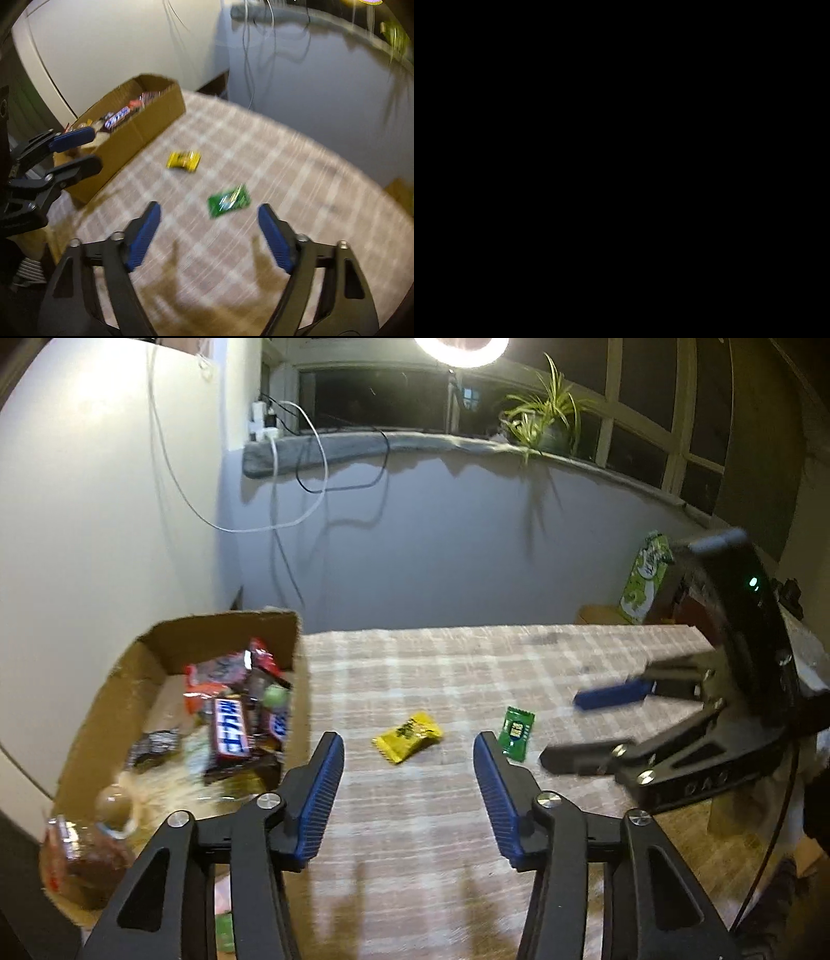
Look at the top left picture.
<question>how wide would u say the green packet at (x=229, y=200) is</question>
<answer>2.4 centimetres</answer>
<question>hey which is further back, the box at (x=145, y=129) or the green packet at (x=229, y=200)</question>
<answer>the box</answer>
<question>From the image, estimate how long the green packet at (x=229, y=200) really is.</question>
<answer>4.8 centimetres</answer>
